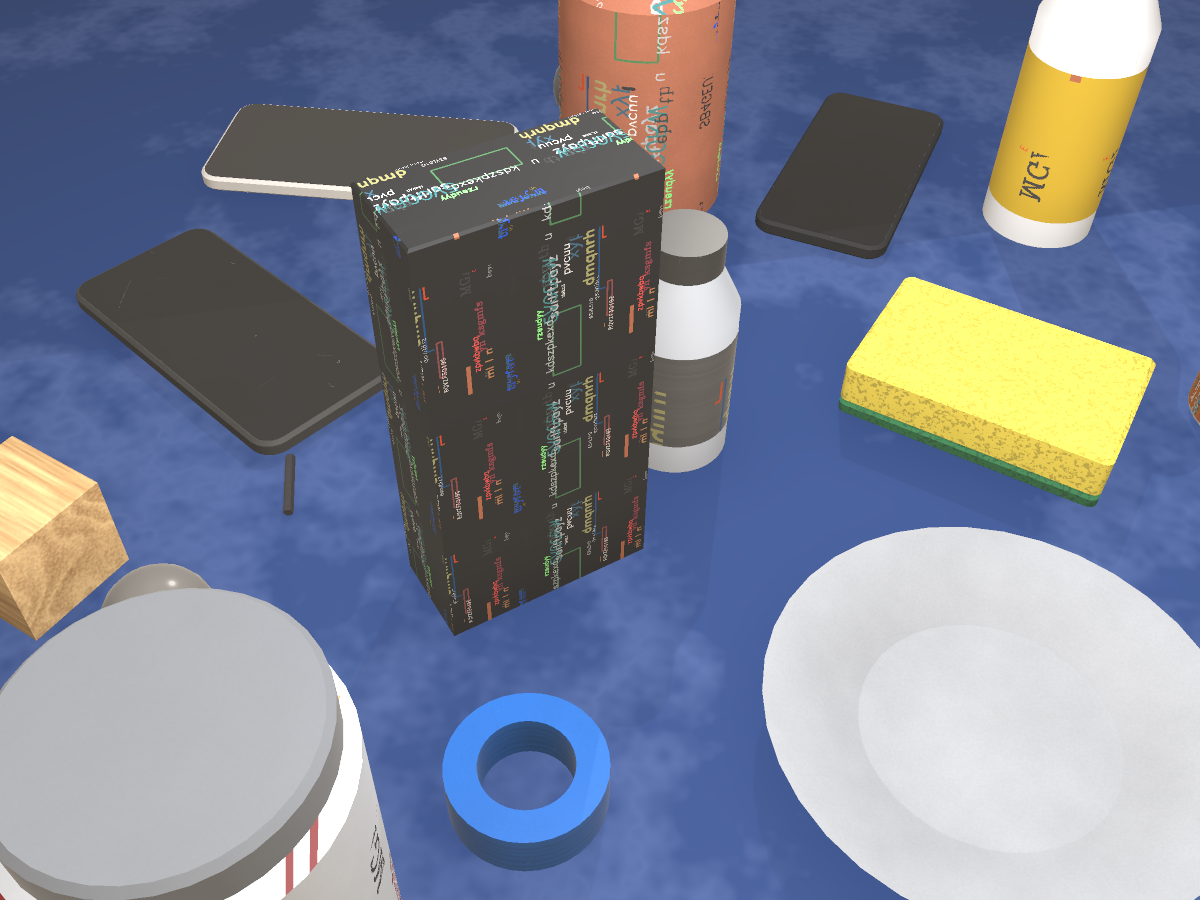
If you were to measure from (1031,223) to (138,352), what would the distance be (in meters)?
0.433

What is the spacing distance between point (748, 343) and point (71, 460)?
0.299 meters

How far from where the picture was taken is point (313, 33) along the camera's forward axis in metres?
0.771

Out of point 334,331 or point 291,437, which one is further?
point 334,331

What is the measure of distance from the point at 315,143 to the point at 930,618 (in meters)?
0.418

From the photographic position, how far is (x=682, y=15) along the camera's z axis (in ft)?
1.770

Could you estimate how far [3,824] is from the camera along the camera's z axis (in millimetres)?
250

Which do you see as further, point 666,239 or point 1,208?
point 1,208

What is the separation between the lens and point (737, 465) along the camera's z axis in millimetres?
514

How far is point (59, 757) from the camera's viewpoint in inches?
10.28

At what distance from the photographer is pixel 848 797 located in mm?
394

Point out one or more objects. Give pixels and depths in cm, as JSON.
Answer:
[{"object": "bottle", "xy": [692, 343], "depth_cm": 46.1}]

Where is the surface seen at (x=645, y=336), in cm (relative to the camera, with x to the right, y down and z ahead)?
(1.5, -3.7, 40.1)

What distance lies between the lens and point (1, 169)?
66.1 cm

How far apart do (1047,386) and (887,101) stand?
0.910 feet

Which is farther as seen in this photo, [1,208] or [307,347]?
[1,208]

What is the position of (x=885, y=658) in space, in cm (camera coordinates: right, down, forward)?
(10.3, 7.5, 44.2)

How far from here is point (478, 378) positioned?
0.372 m
